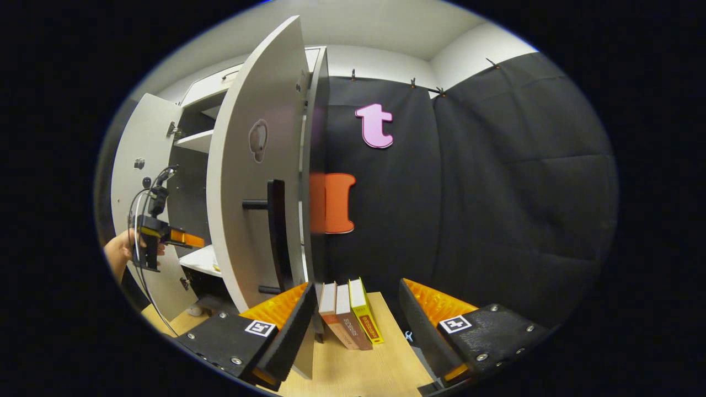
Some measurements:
From where the camera sits, does the surface at (333, 194) lie nearer than the surface at (240, 113)?
Answer:
No.
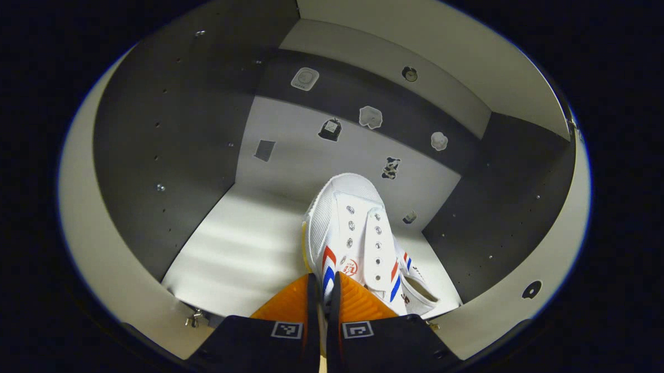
From where the camera sits, does the surface at (186, 248) lie nearer than the surface at (347, 302)?
Answer:
No.
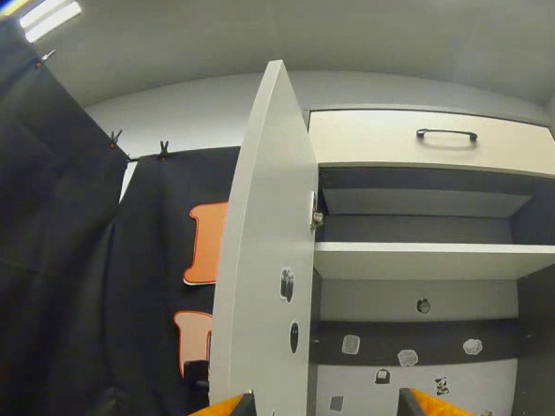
From where the camera sits, does the surface at (284, 230) lie nearer than the surface at (142, 393)?
Answer:
Yes.
